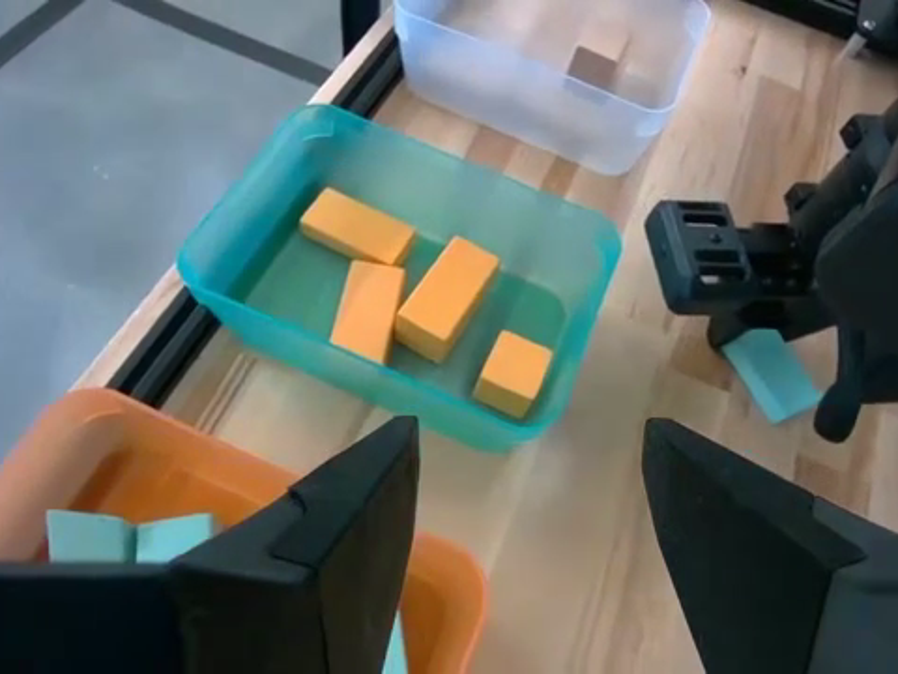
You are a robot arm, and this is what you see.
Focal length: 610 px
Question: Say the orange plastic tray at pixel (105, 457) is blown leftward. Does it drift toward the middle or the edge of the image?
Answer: The edge

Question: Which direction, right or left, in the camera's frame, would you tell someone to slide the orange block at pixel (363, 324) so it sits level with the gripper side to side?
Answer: Right

